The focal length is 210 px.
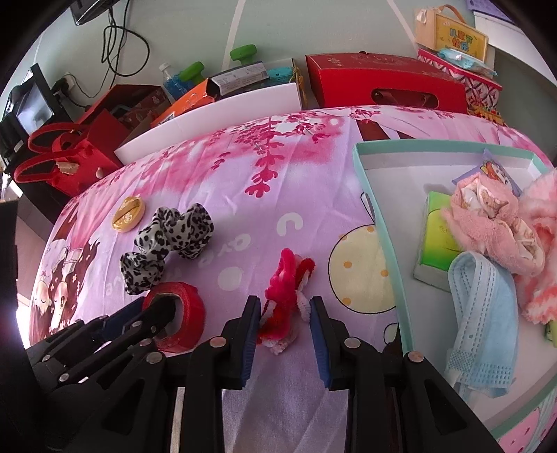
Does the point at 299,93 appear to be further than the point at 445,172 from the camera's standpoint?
Yes

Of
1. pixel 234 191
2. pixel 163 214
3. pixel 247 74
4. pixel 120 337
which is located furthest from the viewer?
pixel 247 74

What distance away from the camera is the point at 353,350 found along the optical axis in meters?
0.07

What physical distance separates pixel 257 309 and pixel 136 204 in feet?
0.68

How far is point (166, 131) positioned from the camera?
314mm

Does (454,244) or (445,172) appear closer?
(454,244)

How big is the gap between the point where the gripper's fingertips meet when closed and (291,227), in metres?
0.06

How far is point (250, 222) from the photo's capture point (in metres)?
0.17

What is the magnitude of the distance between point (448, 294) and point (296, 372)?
108 mm

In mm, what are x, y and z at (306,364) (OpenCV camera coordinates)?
(14, 68, 109)

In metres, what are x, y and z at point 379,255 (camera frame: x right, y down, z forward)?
(0.066, 0.006, 0.136)

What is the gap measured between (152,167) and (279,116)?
0.697 feet

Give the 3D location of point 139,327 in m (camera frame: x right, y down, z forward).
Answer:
(-0.084, 0.048, 0.099)

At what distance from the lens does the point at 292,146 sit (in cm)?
21.9

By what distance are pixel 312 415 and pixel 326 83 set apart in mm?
428

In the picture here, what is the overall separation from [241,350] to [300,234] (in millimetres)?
101

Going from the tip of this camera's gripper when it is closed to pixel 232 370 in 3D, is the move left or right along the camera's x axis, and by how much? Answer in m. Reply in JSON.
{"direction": "left", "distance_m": 0.019}

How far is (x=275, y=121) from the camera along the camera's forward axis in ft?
0.86

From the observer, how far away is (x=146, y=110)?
16.48 inches

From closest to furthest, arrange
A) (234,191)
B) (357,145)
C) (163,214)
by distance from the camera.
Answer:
(163,214)
(357,145)
(234,191)

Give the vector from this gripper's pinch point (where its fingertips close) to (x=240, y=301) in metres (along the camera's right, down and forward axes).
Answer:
(-0.029, 0.001, 0.010)

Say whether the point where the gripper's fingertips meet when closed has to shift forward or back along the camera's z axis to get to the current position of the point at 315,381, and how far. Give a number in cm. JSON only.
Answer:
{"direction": "back", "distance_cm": 2.7}

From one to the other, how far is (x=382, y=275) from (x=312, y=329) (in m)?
0.06

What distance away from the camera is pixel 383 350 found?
103mm

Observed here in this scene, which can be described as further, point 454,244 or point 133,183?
point 133,183

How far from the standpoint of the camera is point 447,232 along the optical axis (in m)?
0.10

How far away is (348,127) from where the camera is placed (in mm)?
220
